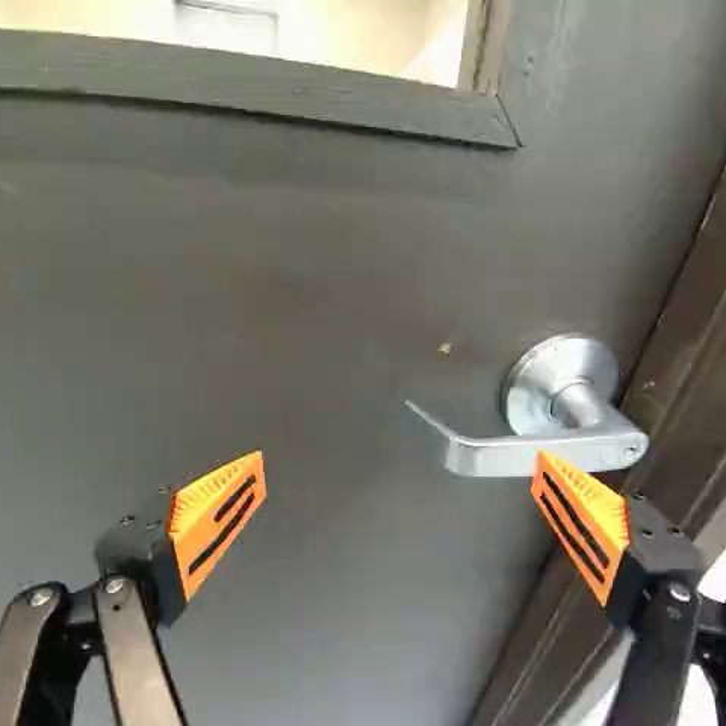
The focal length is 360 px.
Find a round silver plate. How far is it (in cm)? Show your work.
Location: (531, 380)
Edges: (503, 413), (609, 350)
Size in the image = √((609 - 503)² + (413 - 350)²) = 123 px
Actual size ≈ 8.4 cm
Distance = focal length × actual size / size in the image = 360 × 8.4 / 123 = 24.6 cm
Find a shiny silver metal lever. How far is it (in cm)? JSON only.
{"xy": [490, 459], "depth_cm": 19.3}
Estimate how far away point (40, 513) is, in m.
0.23
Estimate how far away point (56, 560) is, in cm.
25.2
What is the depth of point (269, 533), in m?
0.28
